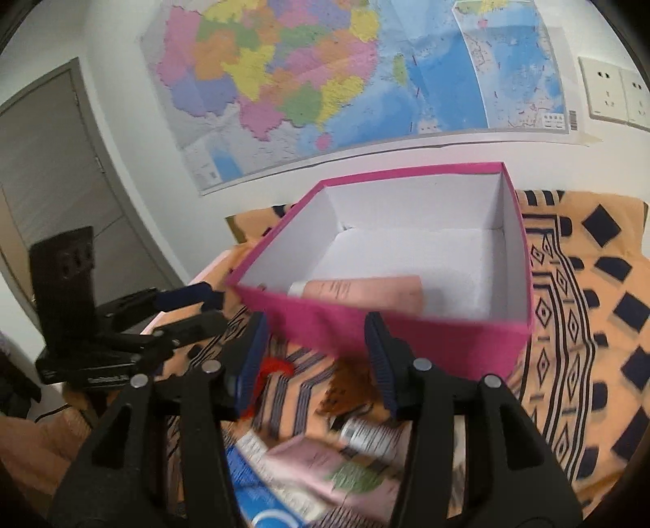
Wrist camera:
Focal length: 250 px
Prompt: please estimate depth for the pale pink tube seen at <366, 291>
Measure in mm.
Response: roughly 292 mm

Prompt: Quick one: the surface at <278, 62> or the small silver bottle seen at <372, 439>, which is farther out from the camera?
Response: the surface at <278, 62>

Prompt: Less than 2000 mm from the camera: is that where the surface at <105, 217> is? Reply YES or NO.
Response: YES

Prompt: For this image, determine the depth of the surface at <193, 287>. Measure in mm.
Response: roughly 213 mm

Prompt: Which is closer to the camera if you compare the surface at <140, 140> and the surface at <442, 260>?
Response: the surface at <442, 260>

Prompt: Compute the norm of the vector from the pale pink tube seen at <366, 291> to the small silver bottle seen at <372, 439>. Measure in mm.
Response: roughly 172 mm

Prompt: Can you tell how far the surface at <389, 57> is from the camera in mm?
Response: roughly 257 mm

